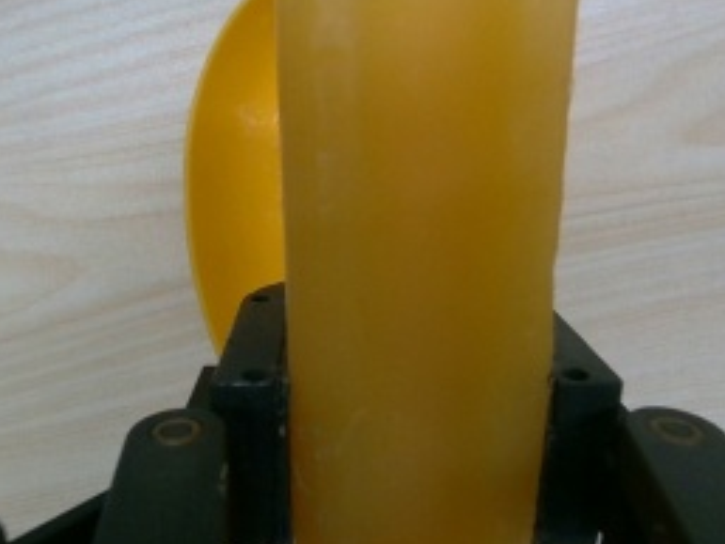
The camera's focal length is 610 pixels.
The 3D distance between the surface at (641,452) and the surface at (596,162) comes to 6 inches.
From the lens, the surface at (622,240) is about 8 inches away.
The camera is separated from the surface at (616,328) by 8 inches.
The camera sees the surface at (616,415) at a depth of 3 inches.
